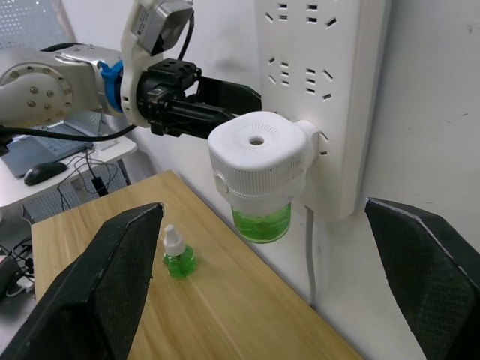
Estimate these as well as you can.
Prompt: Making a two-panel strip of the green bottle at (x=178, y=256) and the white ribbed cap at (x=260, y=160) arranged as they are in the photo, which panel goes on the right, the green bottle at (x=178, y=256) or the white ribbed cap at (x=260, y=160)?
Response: the white ribbed cap

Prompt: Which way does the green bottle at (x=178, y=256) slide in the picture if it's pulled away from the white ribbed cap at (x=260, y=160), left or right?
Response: left

